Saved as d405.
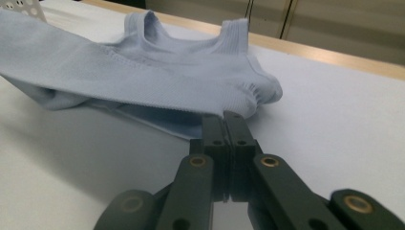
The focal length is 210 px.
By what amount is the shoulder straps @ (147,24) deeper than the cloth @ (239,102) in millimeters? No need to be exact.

169 millimeters

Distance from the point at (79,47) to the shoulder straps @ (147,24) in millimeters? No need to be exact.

165 millimeters

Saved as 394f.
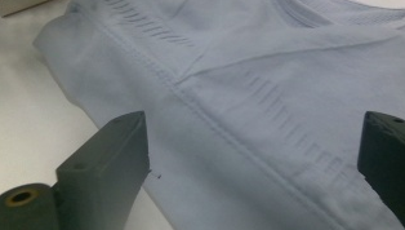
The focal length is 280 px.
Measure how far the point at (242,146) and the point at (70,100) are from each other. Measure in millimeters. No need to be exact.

141 millimeters

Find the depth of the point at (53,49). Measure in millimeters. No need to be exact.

236 millimeters

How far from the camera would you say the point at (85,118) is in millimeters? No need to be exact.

204 millimeters

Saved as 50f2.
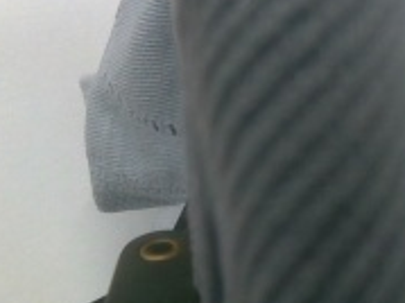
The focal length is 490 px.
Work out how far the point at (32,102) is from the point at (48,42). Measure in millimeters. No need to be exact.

38 millimeters

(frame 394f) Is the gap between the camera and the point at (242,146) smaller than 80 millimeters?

No

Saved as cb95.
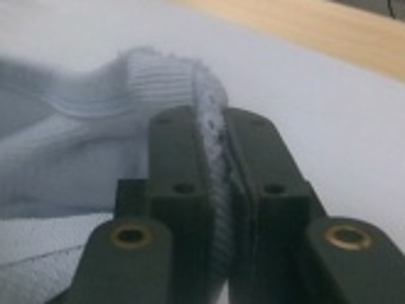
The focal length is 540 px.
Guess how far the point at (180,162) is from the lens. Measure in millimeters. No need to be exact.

88 millimeters

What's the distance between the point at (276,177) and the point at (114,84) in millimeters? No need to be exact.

86 millimeters

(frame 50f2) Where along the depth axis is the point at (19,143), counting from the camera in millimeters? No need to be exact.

275 millimeters

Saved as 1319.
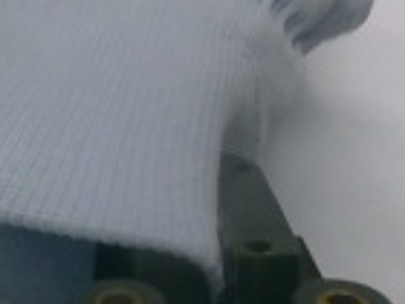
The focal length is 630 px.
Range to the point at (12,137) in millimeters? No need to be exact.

114 millimeters

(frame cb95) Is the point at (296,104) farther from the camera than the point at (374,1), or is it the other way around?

The point at (374,1)

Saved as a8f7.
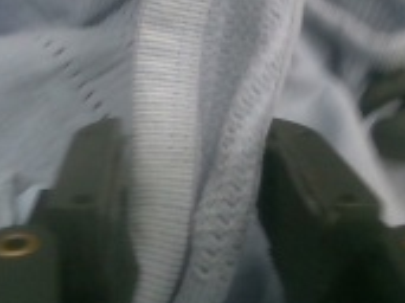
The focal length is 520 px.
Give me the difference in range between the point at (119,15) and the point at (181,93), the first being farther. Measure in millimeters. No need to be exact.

60 millimeters

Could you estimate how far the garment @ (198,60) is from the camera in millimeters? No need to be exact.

96 millimeters

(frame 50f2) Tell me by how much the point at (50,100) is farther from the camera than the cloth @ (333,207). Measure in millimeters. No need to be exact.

241 millimeters

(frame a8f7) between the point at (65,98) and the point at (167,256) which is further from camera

The point at (65,98)

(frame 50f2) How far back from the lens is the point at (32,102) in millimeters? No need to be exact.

282 millimeters

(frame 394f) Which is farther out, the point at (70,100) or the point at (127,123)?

The point at (70,100)

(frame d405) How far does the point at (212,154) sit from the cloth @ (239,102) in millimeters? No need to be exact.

104 millimeters

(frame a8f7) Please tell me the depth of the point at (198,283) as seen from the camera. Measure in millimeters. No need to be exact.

92 millimeters

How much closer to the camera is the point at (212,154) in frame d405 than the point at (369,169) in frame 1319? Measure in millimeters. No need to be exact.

115 millimeters

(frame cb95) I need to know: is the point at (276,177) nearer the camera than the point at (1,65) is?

Yes

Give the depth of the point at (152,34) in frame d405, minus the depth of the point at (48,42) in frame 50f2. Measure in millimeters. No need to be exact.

50 millimeters

